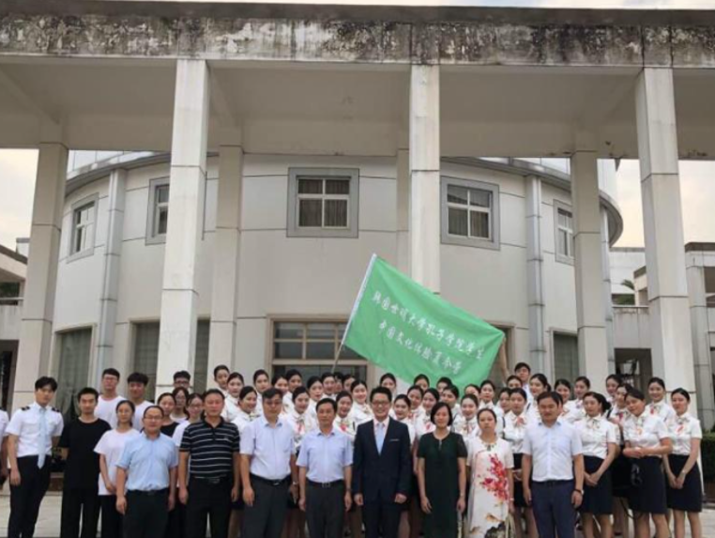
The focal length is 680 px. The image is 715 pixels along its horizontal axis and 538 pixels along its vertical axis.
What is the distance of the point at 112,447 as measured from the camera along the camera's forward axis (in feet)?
18.3

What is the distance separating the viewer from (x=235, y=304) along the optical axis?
457 inches

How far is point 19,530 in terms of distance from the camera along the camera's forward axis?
230 inches

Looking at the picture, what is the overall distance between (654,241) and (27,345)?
9.55m

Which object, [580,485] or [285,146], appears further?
[285,146]

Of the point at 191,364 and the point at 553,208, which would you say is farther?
the point at 553,208

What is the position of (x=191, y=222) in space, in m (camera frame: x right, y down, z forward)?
(-2.15, -0.61, 8.86)

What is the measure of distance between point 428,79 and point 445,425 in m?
5.38

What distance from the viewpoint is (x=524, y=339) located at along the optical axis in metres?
14.3

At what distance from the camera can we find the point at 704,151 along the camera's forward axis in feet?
39.8

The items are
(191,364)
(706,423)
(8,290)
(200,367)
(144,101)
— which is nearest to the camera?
(191,364)

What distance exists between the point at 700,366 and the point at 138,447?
18.5 meters

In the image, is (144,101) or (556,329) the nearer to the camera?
(144,101)

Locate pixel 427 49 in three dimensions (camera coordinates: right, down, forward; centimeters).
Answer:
(94, -296, 925)

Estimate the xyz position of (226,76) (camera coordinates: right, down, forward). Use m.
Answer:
(-1.92, -2.81, 10.05)

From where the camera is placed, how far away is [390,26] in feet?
30.3

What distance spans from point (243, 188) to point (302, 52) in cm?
481

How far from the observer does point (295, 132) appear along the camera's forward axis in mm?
12028

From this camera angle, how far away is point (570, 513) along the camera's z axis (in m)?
5.27

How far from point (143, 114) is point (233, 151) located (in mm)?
1633

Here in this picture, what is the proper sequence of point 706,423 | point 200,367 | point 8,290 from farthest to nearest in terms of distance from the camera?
point 8,290, point 706,423, point 200,367

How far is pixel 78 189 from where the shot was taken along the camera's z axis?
52.1 feet

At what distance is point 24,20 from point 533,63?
684 centimetres
